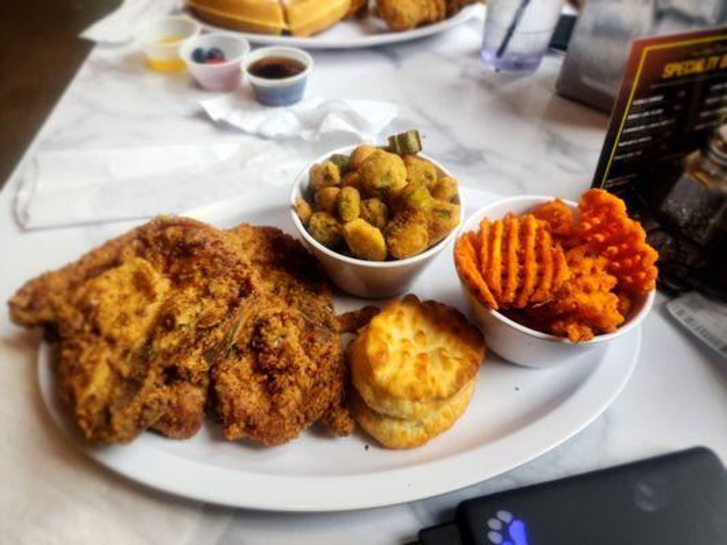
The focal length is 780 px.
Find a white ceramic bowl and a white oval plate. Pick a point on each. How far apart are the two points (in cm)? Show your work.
White ceramic bowl: at (523, 335), depth: about 39.2 cm
White oval plate: at (358, 461), depth: about 37.8 cm
Difference across the image: about 10.3 cm
Depth difference = 39.2 - 37.8 = 1.4 cm
Total distance = sqrt(difference across the image^2 + depth difference^2) = sqrt(10.3^2 + 1.4^2) = 10.4 cm
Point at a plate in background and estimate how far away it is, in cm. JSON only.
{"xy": [352, 32], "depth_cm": 71.0}
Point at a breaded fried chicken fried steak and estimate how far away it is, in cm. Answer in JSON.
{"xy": [193, 334], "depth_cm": 37.7}
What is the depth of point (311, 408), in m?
0.381
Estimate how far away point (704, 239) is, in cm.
46.7
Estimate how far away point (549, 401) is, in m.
0.404
